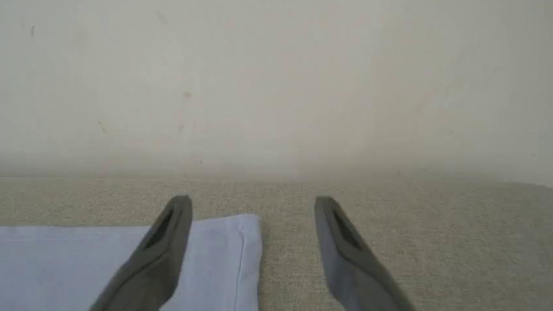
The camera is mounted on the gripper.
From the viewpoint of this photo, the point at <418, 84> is 360 mm away.
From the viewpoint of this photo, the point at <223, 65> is 346 mm away.
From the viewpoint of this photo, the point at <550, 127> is 397 mm away.
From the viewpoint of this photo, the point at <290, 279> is 255 mm away.
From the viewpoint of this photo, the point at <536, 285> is 265 mm away.
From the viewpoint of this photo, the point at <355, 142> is 417 mm away.
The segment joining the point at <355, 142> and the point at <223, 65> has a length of 189 mm.
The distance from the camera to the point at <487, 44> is 328 mm.
